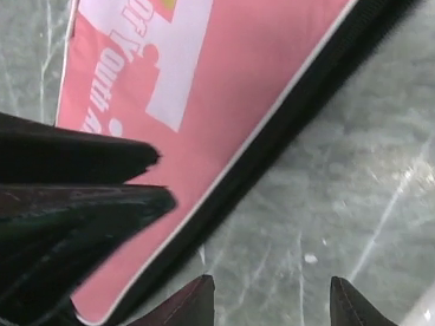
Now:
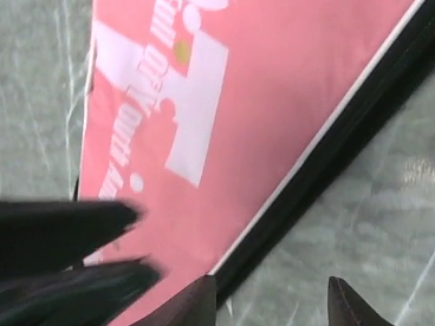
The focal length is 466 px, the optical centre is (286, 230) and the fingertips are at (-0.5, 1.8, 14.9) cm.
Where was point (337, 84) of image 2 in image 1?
[316, 26]
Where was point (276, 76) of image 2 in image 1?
[258, 20]
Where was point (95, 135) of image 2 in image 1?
[74, 81]
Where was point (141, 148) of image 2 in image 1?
[122, 93]
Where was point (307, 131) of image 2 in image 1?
[286, 73]
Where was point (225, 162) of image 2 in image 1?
[205, 106]
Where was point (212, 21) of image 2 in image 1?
out of view
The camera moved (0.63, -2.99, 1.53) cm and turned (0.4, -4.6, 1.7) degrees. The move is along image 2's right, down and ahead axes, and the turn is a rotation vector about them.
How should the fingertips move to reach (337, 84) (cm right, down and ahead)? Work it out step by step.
In image 1: (316, 26)
Lens distortion: small
With the camera's turn undone = (316, 26) rotated by (-0.4, 4.6, -1.7) degrees = (348, 27)
Shift in y = 27 - 84 = -57 px
Pixels from centre = 27 - 230 = -203 px
Depth = (focal length · move down - pixels from centre · move ahead) / shift = (466 · (-2.99) - (-203) · 1.53) / (-57) = (-1393.34 - (-310.59)) / (-57) = -1082.75 / (-57) = 19.0 cm
Right of the camera = (x - centre x) · depth / focal length = (337 - 286) · 19.0 / 466 = 2.1 cm
Down from the camera = (y - centre y) · depth / focal length = (84 - 230) · 19.0 / 466 = -6.0 cm
From the fingertips = (right, down, depth) - fingertips = (2.1, -6.0, 19.0) - (-0.5, 1.8, 14.9) = (2.6, -7.8, 4.1) cm
Would closing now pinch that exact spot? no
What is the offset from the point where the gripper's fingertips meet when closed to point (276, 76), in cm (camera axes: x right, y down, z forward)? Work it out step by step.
In image 1: (258, 20)
Lens distortion: small
With the camera's turn undone = (258, 20) rotated by (-0.4, 4.6, -1.7) degrees = (289, 25)
Shift in y = 25 - 76 = -51 px
Pixels from centre = 25 - 230 = -205 px
Depth = (focal length · move down - pixels from centre · move ahead) / shift = (466 · (-2.99) - (-205) · 1.53) / (-51) = (-1393.34 - (-313.65)) / (-51) = -1079.69 / (-51) = 21.2 cm
Right of the camera = (x - centre x) · depth / focal length = (276 - 286) · 21.2 / 466 = -0.5 cm
Down from the camera = (y - centre y) · depth / focal length = (76 - 230) · 21.2 / 466 = -7.0 cm
From the fingertips = (right, down, depth) - fingertips = (-0.5, -7.0, 21.2) - (-0.5, 1.8, 14.9) = (0.0, -8.8, 6.3) cm
Would closing now pinch that exact spot? no
